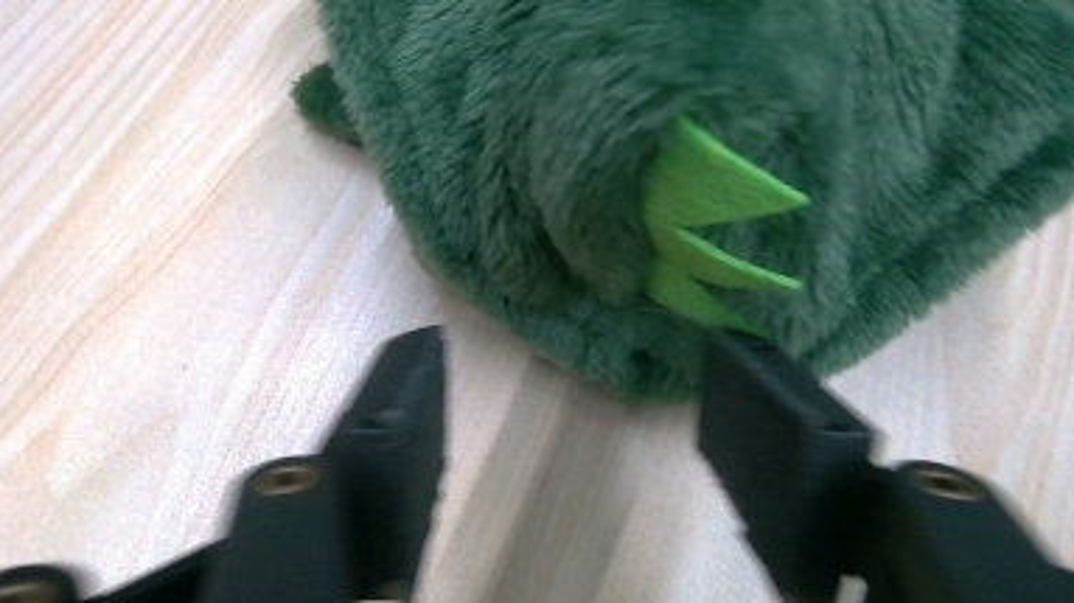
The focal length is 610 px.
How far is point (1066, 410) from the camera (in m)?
0.139
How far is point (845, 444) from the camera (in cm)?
6.9
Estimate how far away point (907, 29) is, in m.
0.102
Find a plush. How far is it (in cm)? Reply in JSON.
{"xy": [677, 169], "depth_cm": 8.7}
